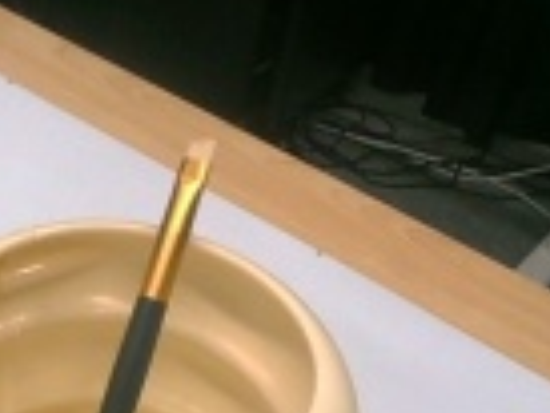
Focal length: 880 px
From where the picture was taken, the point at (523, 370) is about three hundred sixty-five millimetres away.
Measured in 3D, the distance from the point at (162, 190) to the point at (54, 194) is fifty-two millimetres.
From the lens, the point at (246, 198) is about four hundred sixty millimetres away.
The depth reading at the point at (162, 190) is four hundred fifteen millimetres.
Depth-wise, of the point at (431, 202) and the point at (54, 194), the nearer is the point at (54, 194).
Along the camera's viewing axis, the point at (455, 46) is two thousand one hundred twenty-three millimetres out.
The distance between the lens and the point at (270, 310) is two hundred eleven millimetres.
